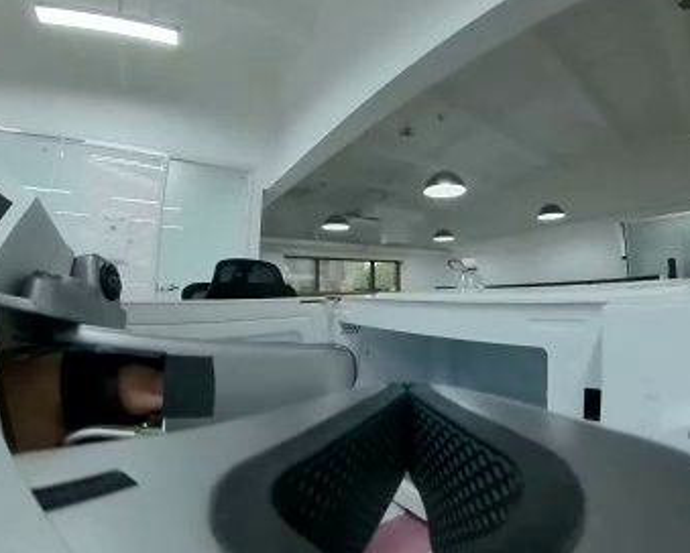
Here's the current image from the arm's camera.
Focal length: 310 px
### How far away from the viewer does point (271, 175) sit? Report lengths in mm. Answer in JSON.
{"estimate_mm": 3304}

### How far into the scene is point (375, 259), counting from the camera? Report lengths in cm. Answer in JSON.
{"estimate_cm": 576.9}

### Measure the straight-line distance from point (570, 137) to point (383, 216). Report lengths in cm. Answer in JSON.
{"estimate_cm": 347.8}

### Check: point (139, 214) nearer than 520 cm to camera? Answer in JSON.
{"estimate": true}

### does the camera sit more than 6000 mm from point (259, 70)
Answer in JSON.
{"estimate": false}

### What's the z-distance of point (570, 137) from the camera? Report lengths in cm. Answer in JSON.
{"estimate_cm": 303.3}

